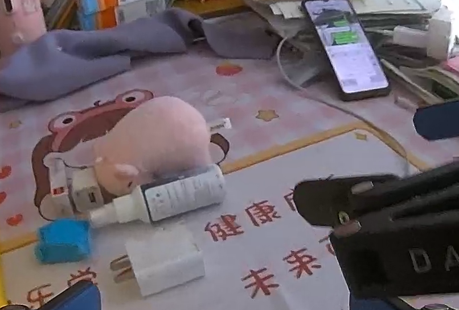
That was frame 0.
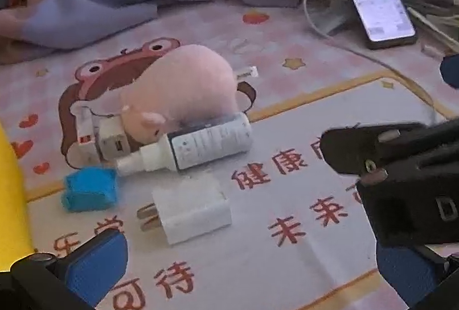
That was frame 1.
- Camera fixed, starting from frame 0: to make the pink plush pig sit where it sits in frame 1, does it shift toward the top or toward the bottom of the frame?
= toward the top
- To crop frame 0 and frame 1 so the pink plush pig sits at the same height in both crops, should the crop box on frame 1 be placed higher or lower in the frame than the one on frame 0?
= higher
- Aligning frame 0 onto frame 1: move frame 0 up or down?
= up
